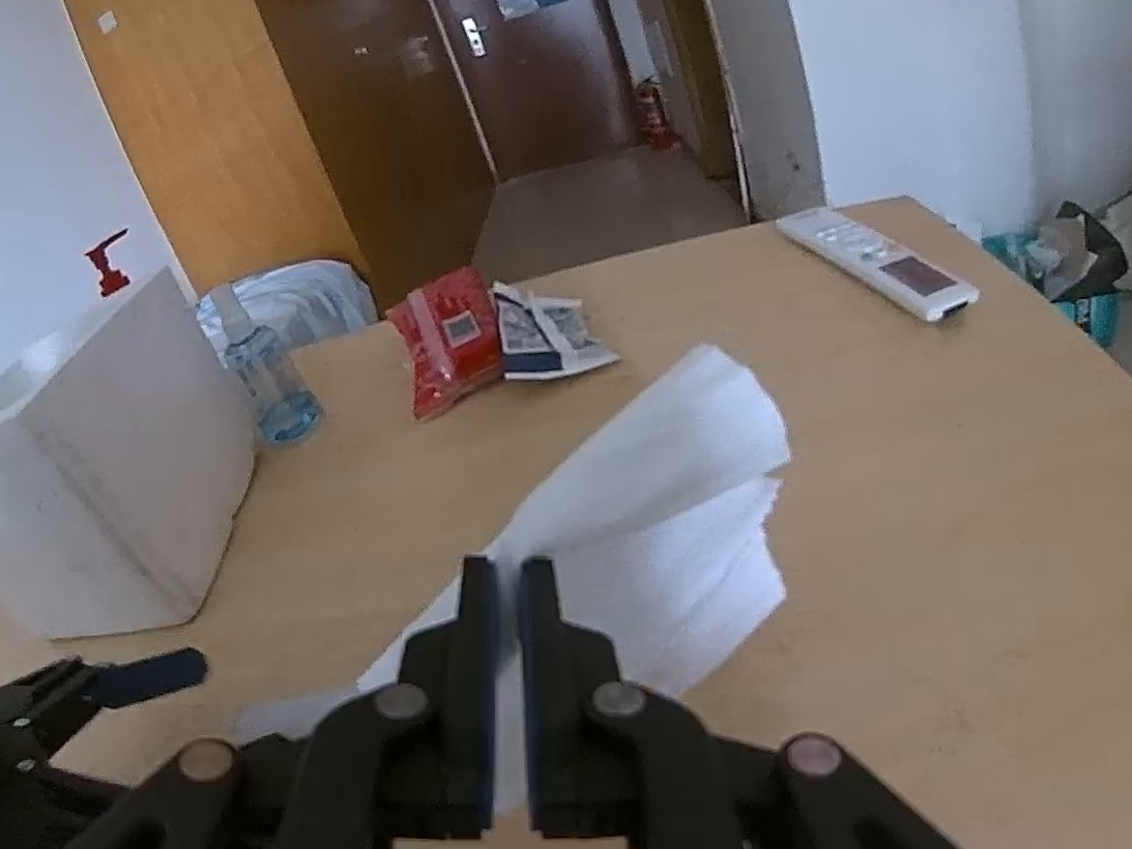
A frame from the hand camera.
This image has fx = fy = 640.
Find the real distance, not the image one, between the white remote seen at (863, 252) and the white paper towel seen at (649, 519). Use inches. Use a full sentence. From the white remote seen at (863, 252) to the white paper towel seen at (649, 519) it is 14.0 inches.
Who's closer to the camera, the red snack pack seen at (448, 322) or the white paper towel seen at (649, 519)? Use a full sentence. In the comparison between the red snack pack seen at (448, 322) and the white paper towel seen at (649, 519), the closer to the camera is the white paper towel.
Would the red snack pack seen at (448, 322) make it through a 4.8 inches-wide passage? Yes.
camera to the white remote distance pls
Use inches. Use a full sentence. The z-distance from the camera to the white remote is 14.8 inches.
